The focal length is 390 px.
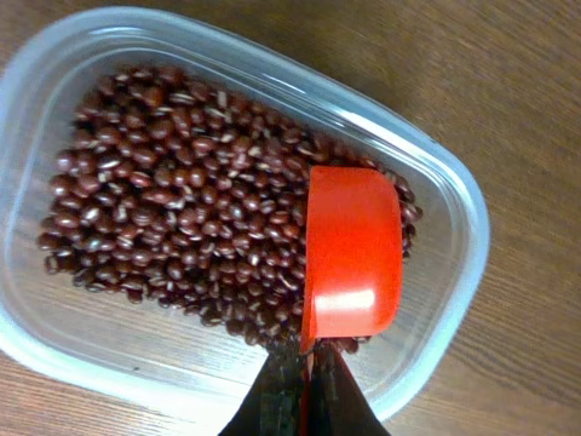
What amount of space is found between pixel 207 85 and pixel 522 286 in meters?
0.213

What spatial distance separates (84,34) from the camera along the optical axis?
16.5 cm

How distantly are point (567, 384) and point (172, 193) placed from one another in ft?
0.931

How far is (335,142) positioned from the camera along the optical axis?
149 mm

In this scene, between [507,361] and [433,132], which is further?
[507,361]

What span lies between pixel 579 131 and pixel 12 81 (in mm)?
284

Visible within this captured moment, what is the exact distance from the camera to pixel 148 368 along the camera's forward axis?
0.208 meters

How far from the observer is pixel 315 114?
184 mm

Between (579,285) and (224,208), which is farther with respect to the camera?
(579,285)

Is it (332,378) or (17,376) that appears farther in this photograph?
(17,376)

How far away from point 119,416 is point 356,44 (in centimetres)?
22.6

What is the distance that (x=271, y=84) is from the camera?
0.590ft

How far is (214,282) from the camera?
16.2cm

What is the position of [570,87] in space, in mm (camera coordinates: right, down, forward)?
(155, -72, 207)

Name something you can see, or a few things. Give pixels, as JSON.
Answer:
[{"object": "red scoop", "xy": [350, 262]}, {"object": "clear plastic tub", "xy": [218, 207]}]

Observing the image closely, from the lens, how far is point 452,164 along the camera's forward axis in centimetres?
20.0

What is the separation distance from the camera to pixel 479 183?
0.211 m

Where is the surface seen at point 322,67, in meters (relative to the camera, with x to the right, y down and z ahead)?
(0.015, -0.072, 0.186)
